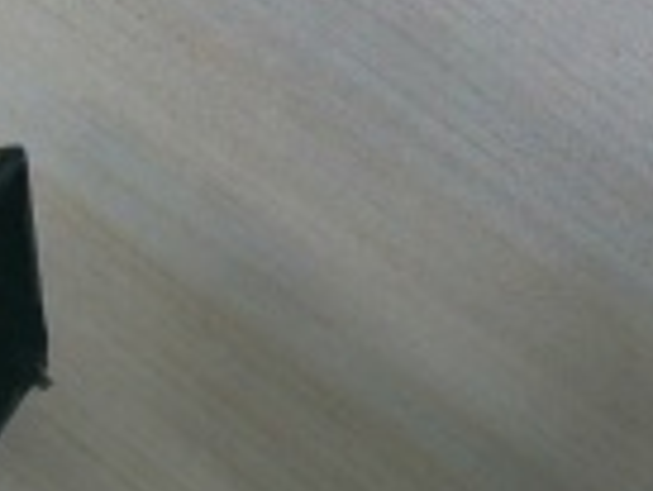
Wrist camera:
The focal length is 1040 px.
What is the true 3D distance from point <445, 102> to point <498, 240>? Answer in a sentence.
I get 0.7 in.
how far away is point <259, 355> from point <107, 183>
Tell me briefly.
Somewhere around 1.1 in.
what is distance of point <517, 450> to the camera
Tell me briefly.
5.0 in.
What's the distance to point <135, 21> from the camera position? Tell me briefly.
Maybe 4.9 in.
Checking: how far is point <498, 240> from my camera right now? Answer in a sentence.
The depth is 5.0 in.
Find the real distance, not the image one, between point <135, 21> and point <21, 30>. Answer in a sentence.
I'd say 0.5 in.
